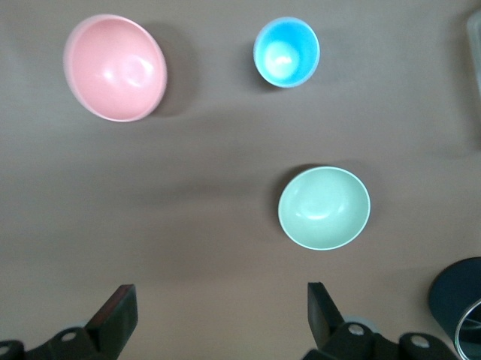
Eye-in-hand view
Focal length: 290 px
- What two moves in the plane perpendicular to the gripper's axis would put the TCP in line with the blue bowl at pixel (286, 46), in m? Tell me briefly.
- You'd move 0.077 metres right and 0.221 metres up.
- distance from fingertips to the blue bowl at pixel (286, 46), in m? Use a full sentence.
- The gap from the gripper tips to the blue bowl at pixel (286, 46) is around 0.361 metres.
